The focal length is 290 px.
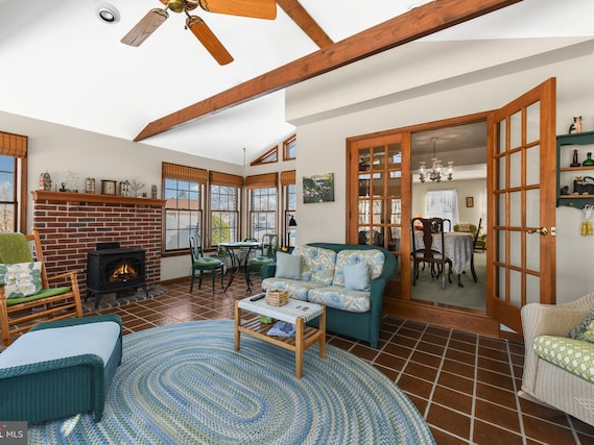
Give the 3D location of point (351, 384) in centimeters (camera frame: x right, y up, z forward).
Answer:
(38, -116, 205)

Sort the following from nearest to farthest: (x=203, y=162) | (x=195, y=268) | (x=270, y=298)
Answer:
(x=270, y=298) < (x=195, y=268) < (x=203, y=162)

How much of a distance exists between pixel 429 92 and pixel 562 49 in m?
1.07

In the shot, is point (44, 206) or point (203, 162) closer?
point (44, 206)

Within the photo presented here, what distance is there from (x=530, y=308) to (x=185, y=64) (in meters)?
4.00

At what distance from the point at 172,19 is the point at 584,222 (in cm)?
414

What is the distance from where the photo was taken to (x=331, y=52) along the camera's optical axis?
2.65 meters

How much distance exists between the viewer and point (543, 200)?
7.33 feet

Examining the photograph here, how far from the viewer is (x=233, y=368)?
2217 mm

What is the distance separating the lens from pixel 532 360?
6.03 feet

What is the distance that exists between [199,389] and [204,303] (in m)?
2.03

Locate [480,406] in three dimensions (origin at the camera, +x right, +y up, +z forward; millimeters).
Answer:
(1158, -1168, 1840)

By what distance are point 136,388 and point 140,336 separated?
0.93 metres

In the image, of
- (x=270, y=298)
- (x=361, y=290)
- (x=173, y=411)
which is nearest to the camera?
(x=173, y=411)

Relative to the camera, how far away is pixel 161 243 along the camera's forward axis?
4.99 metres

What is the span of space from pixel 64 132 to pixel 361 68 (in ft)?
13.3

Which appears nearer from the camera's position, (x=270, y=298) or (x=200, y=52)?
(x=270, y=298)

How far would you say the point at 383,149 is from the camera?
3619 millimetres

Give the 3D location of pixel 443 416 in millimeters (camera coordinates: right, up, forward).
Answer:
(875, -1166, 1741)

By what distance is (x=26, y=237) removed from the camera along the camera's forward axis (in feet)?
10.1

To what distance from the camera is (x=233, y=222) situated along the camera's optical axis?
21.4ft

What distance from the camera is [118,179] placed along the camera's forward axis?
446 centimetres

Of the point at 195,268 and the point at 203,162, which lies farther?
the point at 203,162
